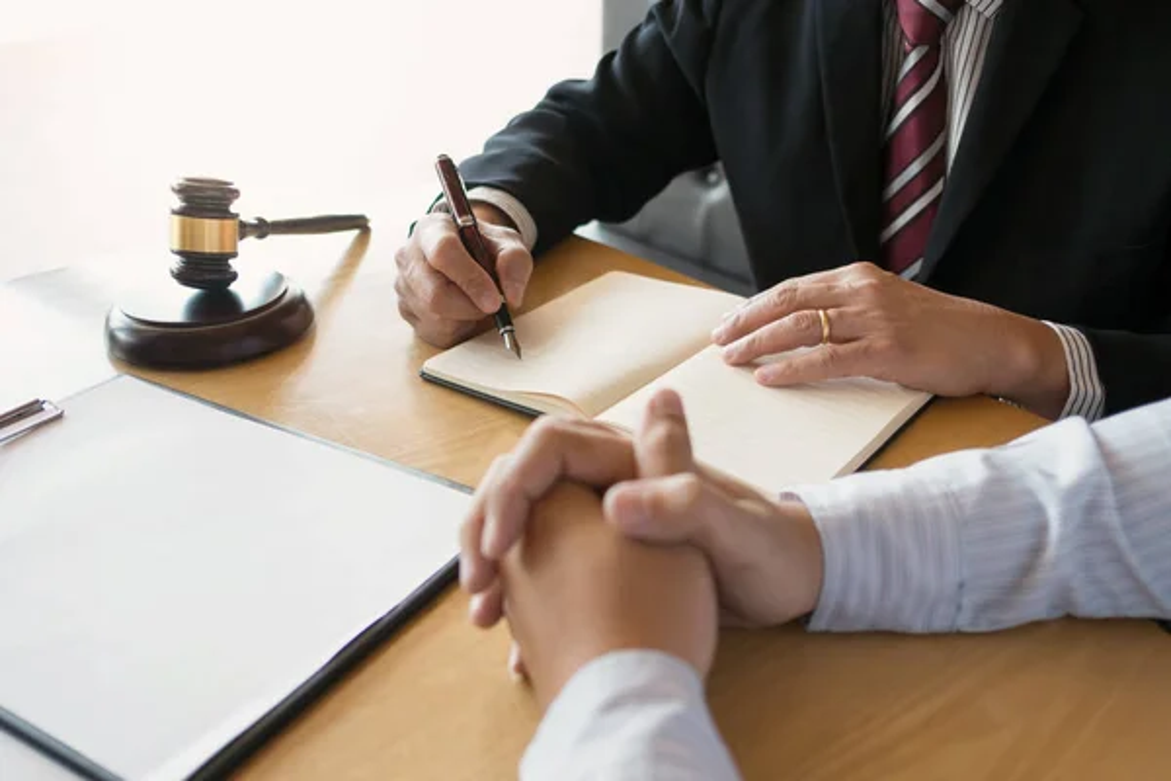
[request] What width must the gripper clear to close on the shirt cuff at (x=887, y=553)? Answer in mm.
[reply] 74 mm
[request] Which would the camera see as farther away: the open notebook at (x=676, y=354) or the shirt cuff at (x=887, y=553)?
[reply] the open notebook
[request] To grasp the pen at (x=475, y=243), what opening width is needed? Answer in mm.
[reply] 12 mm
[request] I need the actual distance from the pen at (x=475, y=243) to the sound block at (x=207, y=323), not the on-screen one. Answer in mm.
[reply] 163 mm
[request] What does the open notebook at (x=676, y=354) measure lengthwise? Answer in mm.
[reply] 254 mm
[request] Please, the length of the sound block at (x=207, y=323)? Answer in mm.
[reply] 117 mm
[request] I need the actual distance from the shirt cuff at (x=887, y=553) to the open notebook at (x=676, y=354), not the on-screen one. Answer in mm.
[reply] 223 mm
